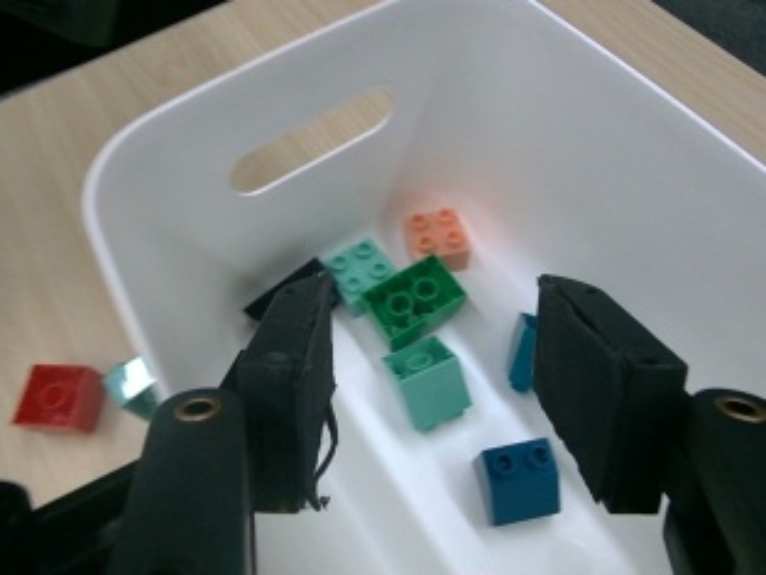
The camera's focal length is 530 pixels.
<question>Ignore everything else; how wide is the teal studded plastic brick at <422, 365>? Roughly is fine.</question>
<answer>The teal studded plastic brick at <422, 365>: about 3 centimeters.</answer>
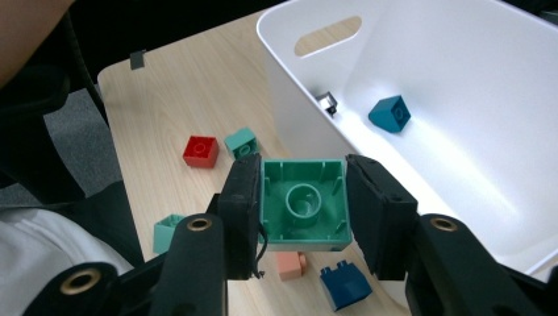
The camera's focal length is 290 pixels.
<question>Ignore everything else; how wide is the small blue block at <388, 115>? Roughly is fine.</question>
<answer>The small blue block at <388, 115>: about 4 centimeters.</answer>
